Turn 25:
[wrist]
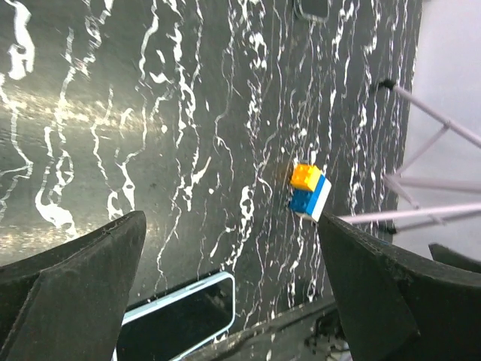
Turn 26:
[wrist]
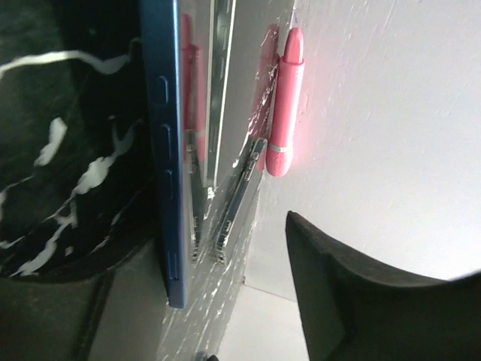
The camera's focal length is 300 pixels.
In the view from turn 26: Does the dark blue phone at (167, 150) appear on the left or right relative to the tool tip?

left

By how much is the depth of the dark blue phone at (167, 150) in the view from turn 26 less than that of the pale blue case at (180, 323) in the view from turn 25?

23.4 cm

